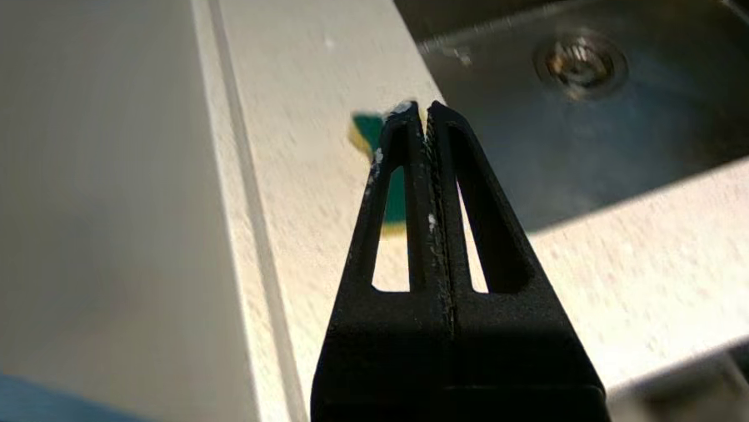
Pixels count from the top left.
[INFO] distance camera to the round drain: 0.693 m
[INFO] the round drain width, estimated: 0.100 m
